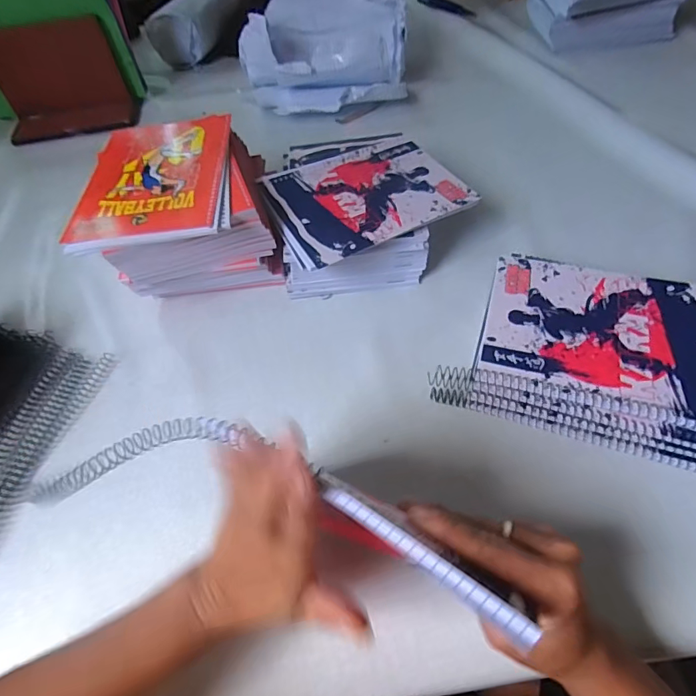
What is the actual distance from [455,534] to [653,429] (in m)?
0.22

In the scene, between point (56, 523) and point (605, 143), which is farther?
point (605, 143)

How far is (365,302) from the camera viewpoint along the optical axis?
0.49 metres

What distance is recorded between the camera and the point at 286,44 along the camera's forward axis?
2.661 ft

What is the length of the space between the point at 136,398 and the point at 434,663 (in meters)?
0.34

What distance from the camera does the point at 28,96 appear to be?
739mm

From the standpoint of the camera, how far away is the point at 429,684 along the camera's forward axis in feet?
1.01

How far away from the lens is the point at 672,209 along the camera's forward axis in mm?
518

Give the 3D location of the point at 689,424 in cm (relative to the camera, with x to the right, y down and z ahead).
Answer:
(25.8, 5.8, 34.5)

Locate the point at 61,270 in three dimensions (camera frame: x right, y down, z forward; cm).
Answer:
(-34.3, -9.3, 54.2)

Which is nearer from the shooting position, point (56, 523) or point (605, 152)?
point (56, 523)

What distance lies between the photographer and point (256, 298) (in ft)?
1.70

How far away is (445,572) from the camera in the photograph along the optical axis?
212mm

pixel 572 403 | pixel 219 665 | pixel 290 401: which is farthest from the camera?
pixel 290 401

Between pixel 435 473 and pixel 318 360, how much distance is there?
153 mm

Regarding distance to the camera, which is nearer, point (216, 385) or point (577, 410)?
point (577, 410)

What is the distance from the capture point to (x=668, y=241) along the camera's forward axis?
50.6 cm

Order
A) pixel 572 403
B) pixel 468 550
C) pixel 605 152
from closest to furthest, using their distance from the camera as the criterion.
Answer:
pixel 468 550
pixel 572 403
pixel 605 152

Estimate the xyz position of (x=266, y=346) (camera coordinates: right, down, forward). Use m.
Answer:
(-0.084, -0.002, 0.466)

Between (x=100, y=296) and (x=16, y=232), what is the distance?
0.23 meters

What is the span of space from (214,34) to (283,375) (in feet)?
2.52

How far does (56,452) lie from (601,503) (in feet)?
1.61

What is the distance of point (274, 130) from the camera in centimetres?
72.5
